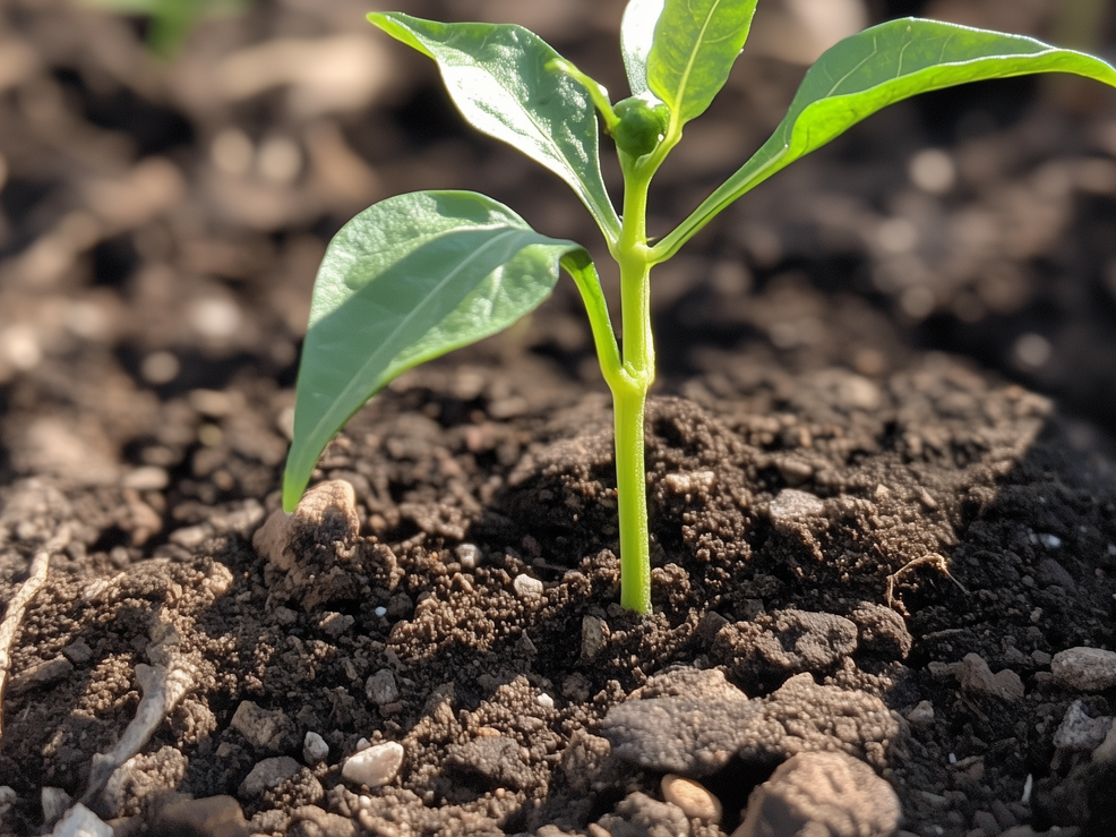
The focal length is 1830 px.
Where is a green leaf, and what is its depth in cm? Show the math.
Pixel: (878, 87)
Edges: (658, 244), (1073, 50)
Size in the image = √((1073 - 658)² + (244 - 50)²) = 458 px
Actual size ≈ 4.9 cm
Depth = focal length × actual size / size in the image = 1830 × 4.9 / 458 = 19.6 cm
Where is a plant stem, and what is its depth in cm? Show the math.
Pixel: (635, 391)
Edges: (635, 171), (635, 608)
Size in the image = 608 - 171 = 437 px
Actual size ≈ 5.0 cm
Depth = focal length × actual size / size in the image = 1830 × 5.0 / 437 = 20.9 cm
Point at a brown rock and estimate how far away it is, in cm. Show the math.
Pixel: (309, 522)
Edges: (257, 551), (355, 496)
Size in the image = √((355 - 257)² + (551 - 496)²) = 112 px
Actual size ≈ 1.4 cm
Depth = focal length × actual size / size in the image = 1830 × 1.4 / 112 = 22.9 cm
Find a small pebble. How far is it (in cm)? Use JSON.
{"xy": [1099, 669], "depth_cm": 21.4}
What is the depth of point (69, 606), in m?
0.229
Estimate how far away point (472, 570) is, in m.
0.231
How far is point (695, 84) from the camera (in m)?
0.207
